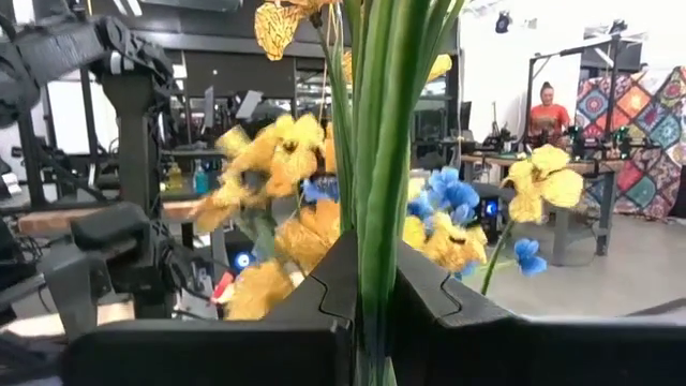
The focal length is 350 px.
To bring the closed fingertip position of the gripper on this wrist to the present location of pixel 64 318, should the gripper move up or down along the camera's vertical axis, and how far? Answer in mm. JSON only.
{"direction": "down", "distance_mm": 55}

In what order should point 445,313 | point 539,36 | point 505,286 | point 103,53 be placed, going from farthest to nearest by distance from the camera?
point 539,36, point 505,286, point 103,53, point 445,313

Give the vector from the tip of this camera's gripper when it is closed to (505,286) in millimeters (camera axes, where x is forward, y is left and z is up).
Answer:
(2291, -1129, -657)

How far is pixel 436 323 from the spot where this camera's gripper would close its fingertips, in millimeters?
52

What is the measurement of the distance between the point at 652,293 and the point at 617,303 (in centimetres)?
34.1

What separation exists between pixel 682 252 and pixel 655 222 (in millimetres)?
965

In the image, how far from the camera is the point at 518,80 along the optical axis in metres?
3.997

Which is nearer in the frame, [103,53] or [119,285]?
[103,53]

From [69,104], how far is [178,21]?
1.830 meters

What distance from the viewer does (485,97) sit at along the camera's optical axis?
4.251 m

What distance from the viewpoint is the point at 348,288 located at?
6.9cm

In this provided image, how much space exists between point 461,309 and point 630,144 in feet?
14.798

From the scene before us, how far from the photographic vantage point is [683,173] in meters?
3.464

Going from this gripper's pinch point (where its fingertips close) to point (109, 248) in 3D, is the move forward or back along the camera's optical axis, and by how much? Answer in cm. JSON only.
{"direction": "forward", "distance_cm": 11.4}

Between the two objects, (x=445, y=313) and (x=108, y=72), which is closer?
(x=445, y=313)

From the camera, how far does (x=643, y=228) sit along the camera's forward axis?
3553 millimetres

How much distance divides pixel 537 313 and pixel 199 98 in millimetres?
3645

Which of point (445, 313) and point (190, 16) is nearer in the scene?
point (445, 313)

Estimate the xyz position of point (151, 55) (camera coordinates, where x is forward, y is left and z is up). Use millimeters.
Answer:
(443, 244, 173)

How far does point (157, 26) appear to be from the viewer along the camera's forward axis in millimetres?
3520

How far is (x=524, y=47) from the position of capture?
3999 millimetres

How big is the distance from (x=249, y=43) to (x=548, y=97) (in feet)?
10.644

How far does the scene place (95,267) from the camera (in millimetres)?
211

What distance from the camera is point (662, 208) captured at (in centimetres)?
360.0

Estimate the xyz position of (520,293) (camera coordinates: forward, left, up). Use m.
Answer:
(2.305, -1.196, -0.692)

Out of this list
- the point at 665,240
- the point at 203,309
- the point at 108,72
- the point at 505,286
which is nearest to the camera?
the point at 108,72

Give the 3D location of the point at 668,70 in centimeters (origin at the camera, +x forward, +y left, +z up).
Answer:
(343.1, -326.0, 118.7)
